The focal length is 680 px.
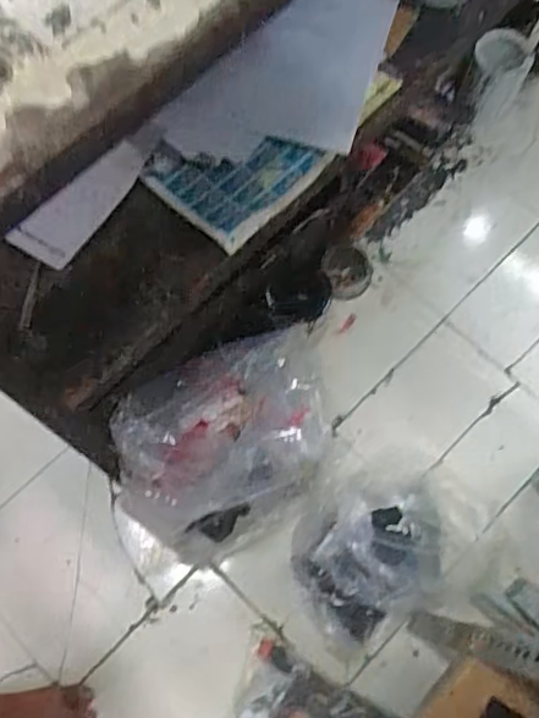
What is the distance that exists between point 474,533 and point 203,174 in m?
0.712

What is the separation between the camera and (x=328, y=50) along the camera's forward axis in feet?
2.908

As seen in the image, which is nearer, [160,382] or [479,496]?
[160,382]

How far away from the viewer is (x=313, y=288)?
3.989ft

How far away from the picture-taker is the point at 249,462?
3.066 ft

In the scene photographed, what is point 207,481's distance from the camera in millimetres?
943

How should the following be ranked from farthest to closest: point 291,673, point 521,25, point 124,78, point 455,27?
point 521,25, point 291,673, point 455,27, point 124,78

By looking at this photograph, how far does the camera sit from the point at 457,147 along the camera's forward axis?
1.314m

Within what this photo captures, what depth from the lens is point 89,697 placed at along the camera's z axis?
1046 millimetres

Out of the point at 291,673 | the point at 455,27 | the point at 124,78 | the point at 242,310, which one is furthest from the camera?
the point at 242,310

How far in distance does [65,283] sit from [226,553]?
21.49 inches

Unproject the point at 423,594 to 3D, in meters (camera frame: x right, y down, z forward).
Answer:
(0.225, 0.344, 0.997)

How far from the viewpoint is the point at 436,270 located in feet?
4.169

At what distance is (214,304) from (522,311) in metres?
0.568

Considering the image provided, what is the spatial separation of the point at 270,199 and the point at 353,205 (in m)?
0.451

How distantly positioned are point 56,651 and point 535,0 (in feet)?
4.445

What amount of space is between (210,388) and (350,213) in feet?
1.408

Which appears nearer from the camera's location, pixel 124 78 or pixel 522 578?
pixel 124 78

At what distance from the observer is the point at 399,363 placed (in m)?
1.219

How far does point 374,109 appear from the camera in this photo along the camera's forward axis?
839 mm

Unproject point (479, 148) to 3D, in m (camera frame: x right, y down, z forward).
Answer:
(0.411, -0.412, 1.327)

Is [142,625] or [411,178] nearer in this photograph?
[142,625]

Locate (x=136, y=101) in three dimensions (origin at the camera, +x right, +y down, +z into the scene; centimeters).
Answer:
(-8.8, -17.1, 45.2)
